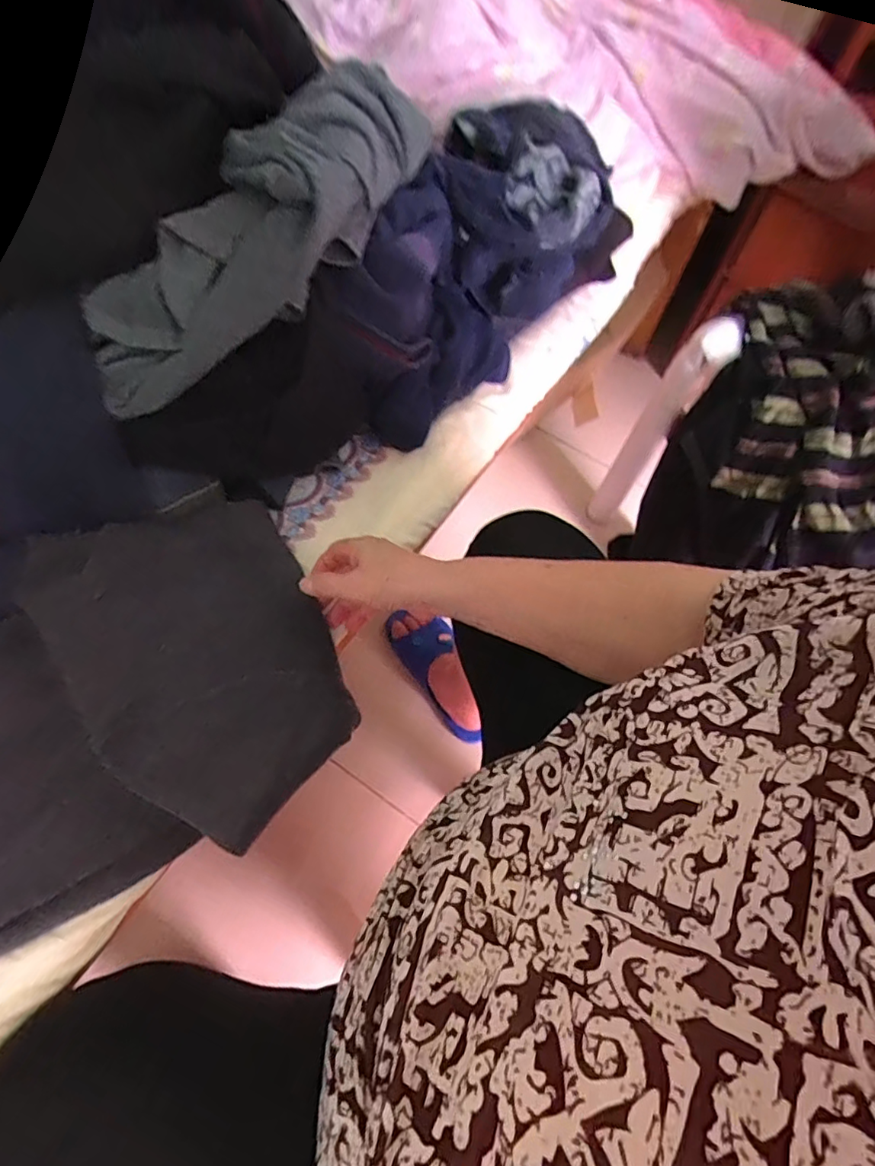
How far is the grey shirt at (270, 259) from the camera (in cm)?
47.6
